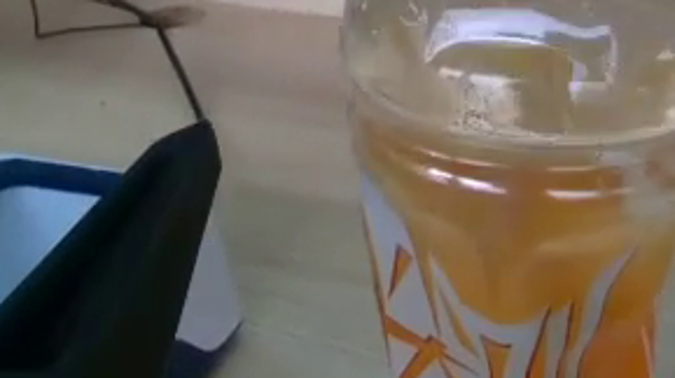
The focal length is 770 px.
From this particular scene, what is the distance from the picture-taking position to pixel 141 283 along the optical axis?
9.4 cm

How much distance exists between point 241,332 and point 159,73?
270 mm

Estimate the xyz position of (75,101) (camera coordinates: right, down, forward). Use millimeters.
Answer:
(-165, -57, 516)

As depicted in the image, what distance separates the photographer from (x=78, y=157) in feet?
1.495

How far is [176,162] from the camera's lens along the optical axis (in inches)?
4.39

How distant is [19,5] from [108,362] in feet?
2.127

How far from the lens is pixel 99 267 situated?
9.4 cm

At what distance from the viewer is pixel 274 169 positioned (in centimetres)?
42.4

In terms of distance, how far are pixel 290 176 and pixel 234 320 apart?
0.383 feet

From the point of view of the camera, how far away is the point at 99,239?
0.097 metres

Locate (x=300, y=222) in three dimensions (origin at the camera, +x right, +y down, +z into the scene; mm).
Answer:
(-17, 17, 378)

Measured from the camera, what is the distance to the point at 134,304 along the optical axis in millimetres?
92

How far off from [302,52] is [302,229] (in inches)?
8.15

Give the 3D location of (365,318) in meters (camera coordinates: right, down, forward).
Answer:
(0.013, 0.054, 0.319)

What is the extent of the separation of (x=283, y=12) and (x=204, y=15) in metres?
0.063

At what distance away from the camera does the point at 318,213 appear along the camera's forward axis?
38.4cm

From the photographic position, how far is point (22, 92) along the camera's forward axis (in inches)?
21.11
